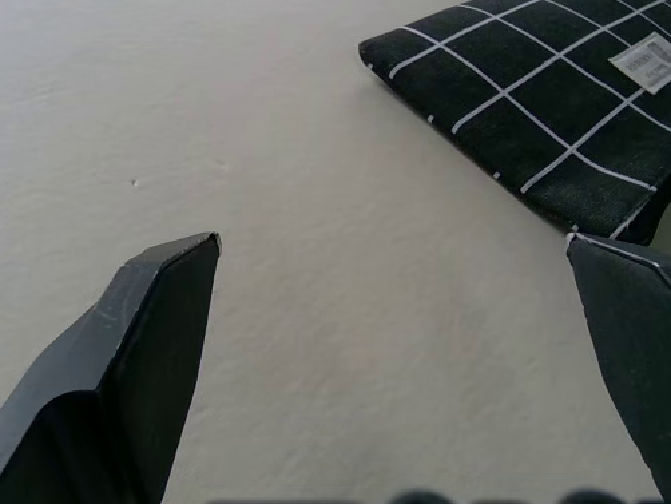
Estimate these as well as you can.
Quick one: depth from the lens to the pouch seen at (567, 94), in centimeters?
21.2 cm
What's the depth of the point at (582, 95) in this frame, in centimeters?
21.3 cm
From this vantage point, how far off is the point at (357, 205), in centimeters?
18.0 cm
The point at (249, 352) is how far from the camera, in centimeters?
14.4 cm
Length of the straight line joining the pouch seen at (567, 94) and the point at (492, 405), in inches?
5.4 in
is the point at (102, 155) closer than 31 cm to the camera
yep
